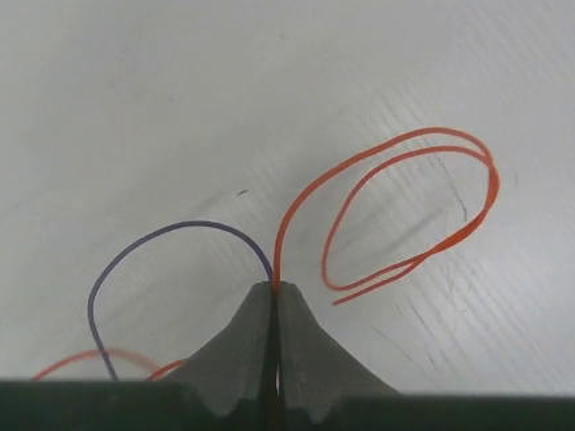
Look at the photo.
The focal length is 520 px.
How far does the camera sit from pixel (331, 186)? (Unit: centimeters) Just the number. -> 25.4
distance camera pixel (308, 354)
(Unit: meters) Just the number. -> 0.092
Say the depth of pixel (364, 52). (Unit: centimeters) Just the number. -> 24.9
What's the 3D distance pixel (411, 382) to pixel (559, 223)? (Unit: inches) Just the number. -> 4.1
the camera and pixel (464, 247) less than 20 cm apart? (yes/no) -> no
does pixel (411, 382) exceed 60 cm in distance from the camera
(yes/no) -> no
